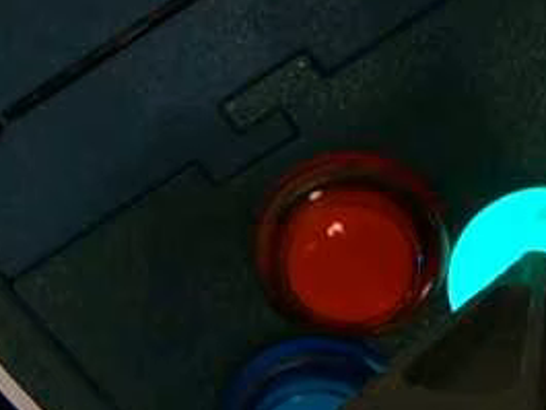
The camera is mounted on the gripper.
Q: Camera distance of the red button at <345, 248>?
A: 15cm
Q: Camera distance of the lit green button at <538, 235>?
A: 14cm
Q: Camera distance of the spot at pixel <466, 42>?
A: 14cm
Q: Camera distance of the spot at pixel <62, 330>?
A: 16cm
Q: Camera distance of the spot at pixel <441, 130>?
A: 15cm
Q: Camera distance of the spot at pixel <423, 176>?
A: 15cm
